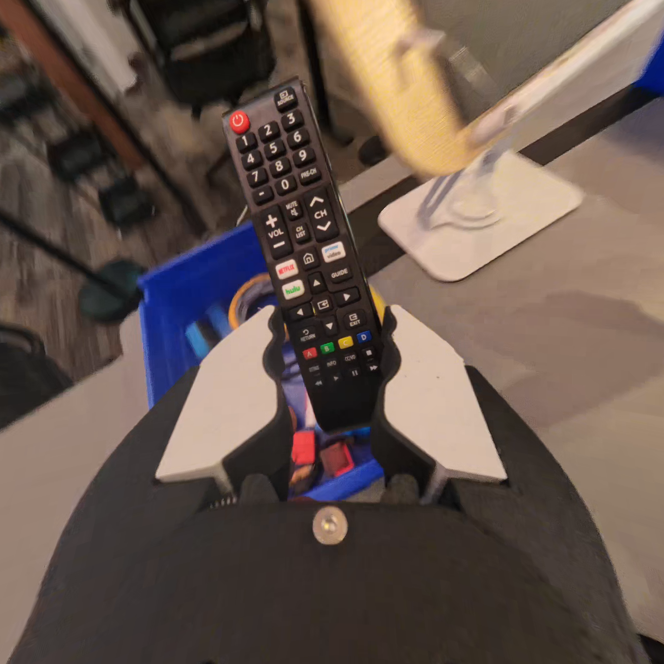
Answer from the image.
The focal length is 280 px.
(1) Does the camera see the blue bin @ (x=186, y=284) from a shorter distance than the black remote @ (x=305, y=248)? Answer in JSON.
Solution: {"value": false}
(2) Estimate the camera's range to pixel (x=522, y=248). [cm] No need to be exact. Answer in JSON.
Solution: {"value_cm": 35}
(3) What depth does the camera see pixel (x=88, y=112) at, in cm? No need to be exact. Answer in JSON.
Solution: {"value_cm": 171}
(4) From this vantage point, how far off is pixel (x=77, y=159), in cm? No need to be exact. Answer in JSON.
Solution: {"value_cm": 143}
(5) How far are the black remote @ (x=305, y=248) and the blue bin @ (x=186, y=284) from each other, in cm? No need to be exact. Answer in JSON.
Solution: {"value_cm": 28}
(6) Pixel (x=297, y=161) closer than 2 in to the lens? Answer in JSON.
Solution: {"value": false}
